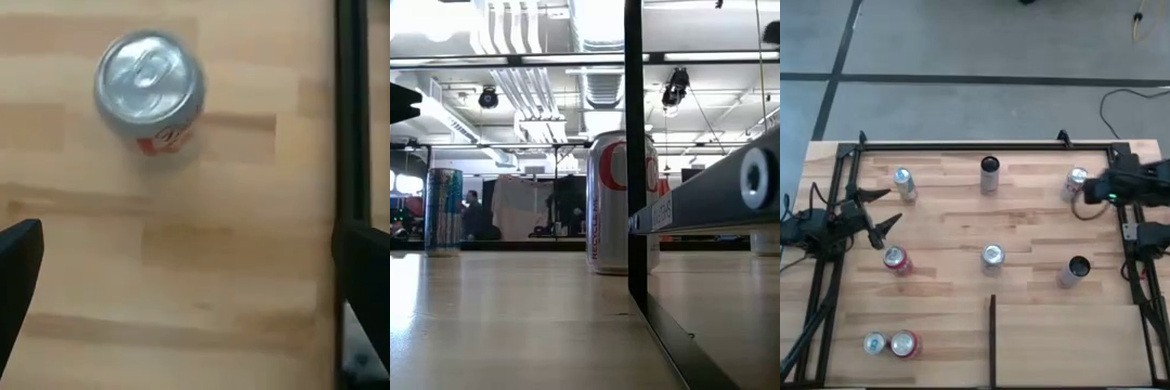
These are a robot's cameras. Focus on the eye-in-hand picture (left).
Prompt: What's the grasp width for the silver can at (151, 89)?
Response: 6.2 cm

